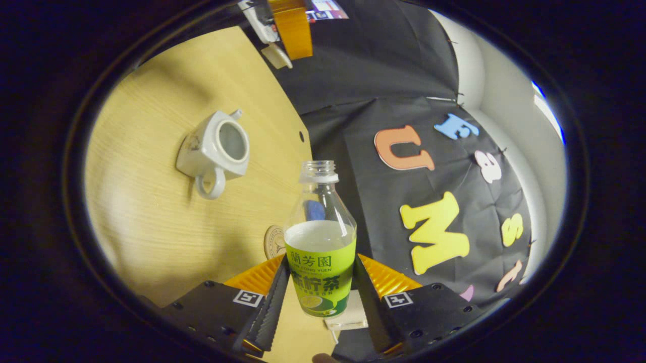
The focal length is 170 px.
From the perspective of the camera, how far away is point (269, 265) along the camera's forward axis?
10.6cm

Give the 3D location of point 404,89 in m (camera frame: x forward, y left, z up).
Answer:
(0.966, -0.647, 0.876)

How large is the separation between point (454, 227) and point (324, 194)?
0.753m

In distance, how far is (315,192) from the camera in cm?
11.5

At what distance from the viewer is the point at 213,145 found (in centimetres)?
10.3

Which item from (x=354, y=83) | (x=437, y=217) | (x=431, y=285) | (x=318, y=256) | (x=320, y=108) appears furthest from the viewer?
(x=320, y=108)

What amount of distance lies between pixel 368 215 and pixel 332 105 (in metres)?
0.934

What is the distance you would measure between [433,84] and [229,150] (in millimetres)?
1649

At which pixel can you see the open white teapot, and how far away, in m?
[214, 151], 0.104 m

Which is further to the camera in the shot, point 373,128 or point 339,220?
point 373,128

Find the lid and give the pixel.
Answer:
[276,54]

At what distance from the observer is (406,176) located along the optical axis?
27.53 inches

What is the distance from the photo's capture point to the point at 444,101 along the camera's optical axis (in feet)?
3.304

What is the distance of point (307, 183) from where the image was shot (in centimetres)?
11.5

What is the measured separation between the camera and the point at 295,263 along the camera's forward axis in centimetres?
10.7

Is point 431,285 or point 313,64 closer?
point 431,285

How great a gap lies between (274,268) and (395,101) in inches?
52.97

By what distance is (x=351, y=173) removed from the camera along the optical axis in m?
0.746

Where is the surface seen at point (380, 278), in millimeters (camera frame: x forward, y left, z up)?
(88, -38, -70)
